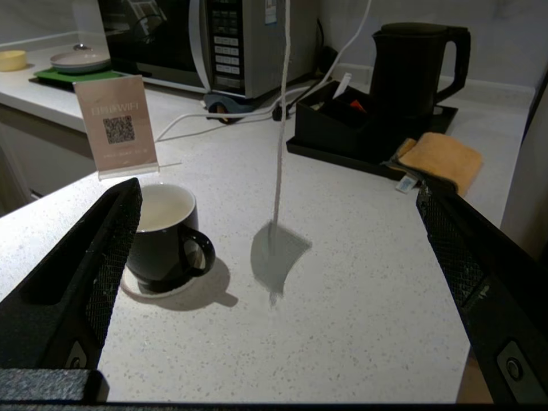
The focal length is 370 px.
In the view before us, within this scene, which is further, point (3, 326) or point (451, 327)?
point (451, 327)

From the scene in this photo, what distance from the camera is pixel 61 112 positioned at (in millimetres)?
874

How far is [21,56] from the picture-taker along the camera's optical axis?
118.1 centimetres

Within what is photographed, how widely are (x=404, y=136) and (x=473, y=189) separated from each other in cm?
18.4

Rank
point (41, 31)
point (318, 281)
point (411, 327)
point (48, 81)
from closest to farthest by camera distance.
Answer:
point (411, 327), point (318, 281), point (48, 81), point (41, 31)

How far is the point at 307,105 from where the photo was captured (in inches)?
26.36

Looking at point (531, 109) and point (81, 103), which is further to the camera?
point (531, 109)

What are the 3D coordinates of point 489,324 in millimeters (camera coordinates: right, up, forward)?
(56, -31, 100)

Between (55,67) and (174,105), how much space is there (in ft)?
1.591

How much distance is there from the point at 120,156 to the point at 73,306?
57.1 cm

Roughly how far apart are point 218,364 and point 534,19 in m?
0.938

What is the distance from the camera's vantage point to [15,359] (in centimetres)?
6.5

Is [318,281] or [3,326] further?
[318,281]

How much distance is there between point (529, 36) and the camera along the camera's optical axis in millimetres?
831

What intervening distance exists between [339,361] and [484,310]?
0.270 m

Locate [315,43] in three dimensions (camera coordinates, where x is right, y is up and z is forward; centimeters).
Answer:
(11.4, 44.5, 102.8)

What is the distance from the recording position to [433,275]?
0.436m

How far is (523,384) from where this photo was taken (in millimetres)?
86

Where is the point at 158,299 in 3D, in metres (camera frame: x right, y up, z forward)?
(-0.126, -0.103, 0.395)

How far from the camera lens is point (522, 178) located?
3.115 ft

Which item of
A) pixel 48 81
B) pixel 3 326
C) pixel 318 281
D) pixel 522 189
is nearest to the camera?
pixel 3 326

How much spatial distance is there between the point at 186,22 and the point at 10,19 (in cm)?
99.5

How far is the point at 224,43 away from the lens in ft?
2.607
